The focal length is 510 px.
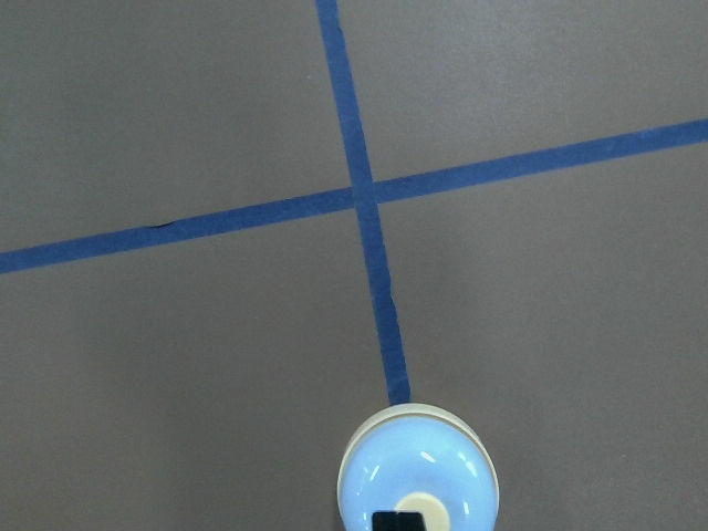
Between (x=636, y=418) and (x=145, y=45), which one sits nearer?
(x=636, y=418)

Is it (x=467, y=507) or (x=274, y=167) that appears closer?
(x=467, y=507)

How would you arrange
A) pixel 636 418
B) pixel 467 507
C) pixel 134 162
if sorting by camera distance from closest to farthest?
pixel 467 507 < pixel 636 418 < pixel 134 162

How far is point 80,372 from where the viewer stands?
22.6cm

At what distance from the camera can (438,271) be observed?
0.223m

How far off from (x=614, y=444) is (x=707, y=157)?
128 mm

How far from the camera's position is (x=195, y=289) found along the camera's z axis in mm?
227

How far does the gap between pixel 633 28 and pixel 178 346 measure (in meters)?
0.242

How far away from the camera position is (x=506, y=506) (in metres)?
0.211

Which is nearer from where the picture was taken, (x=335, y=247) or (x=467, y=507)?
(x=467, y=507)

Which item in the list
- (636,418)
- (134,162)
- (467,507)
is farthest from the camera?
(134,162)

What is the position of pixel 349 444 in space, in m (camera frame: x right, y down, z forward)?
(-0.002, 0.076, 0.214)

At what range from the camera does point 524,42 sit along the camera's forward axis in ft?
0.737

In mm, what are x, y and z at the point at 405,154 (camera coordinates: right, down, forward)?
(23, -48, 225)

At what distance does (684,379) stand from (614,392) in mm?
29

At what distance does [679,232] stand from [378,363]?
0.139m

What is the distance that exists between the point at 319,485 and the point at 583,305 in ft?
0.446

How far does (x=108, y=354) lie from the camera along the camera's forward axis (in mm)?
226

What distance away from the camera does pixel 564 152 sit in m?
0.220

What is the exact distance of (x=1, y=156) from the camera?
23.6cm

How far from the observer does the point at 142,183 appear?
0.231m

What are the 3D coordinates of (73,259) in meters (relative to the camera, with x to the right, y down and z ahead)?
(-0.127, -0.002, 0.230)

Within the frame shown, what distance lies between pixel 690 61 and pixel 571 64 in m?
0.050
